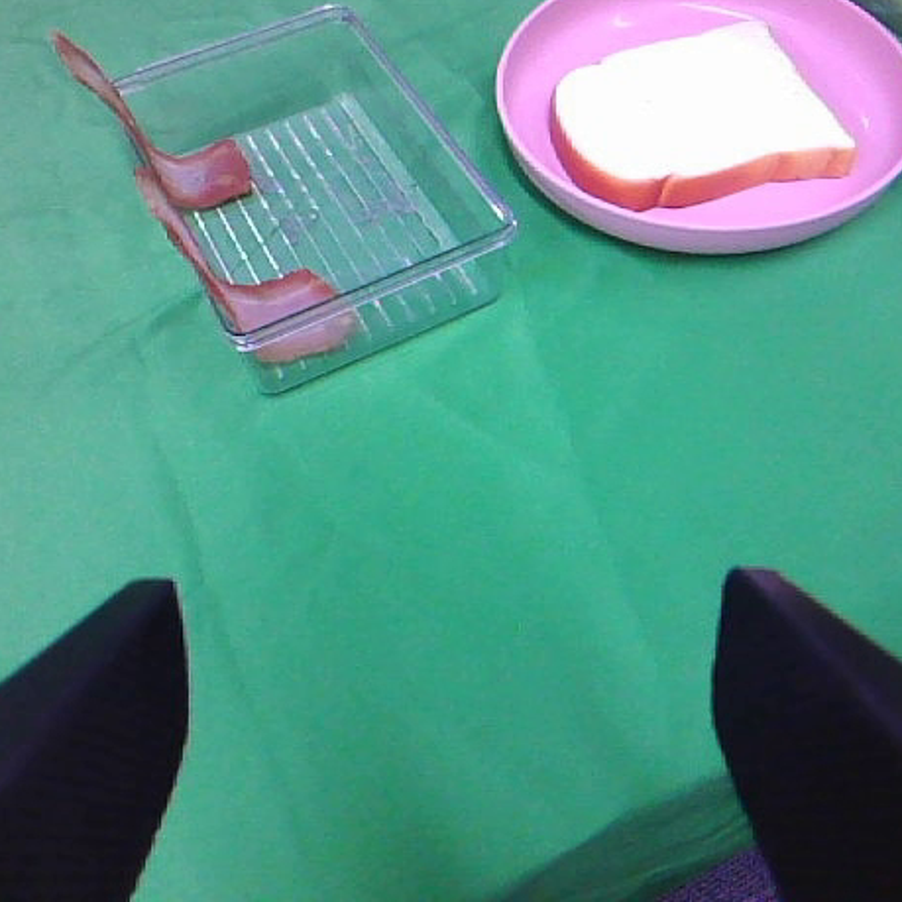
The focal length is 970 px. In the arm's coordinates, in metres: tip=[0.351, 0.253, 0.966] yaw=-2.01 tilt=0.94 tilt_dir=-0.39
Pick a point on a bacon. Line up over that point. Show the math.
Bacon: at (207, 175)
Spot straight below the gripper: (472, 881)
Error right in the image ≈ -0.133 m
Error up in the image ≈ 0.328 m
Image right, in the arm's axes = (cos(yaw), sin(yaw)) = (cos(-2.01), sin(-2.01)) = (-0.425, -0.905)
Image up, in the arm's axes = (-sin(yaw), cos(yaw)) = (0.905, -0.425)
Move = error right · image right + error up · image up = -0.133 · (-0.425, -0.905) + 0.328 · (0.905, -0.425) = (0.353, -0.019) m
New position = tip + move = (0.351, 0.253) + (0.353, -0.019) = (0.704, 0.234) m
Length of the move = √(0.353² + (-0.019)²) = 0.354 m
Lined up before the move (within 0.02 m)? 0.354 ≥ 0.02, so no
